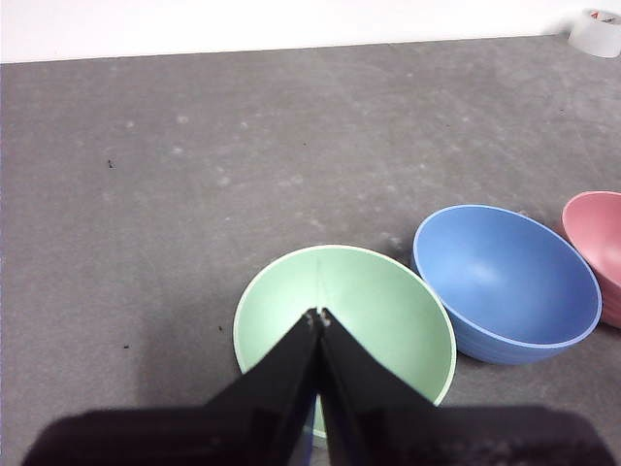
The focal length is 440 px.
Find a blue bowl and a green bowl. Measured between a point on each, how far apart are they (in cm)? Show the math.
Blue bowl: at (520, 296), depth ≈ 40.6 cm
Green bowl: at (378, 298), depth ≈ 36.0 cm
Offset in the image plane ≈ 13.6 cm
Depth offset = 40.6 − 36.0 = 4.6 cm
Distance = √(offset in the image plane² + depth offset²) = √(13.6² + 4.6²) = 14.4 cm
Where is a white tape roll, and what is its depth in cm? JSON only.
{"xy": [596, 33], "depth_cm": 90.4}
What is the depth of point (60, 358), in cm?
34.1
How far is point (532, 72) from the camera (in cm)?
82.0
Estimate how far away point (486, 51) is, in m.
0.869
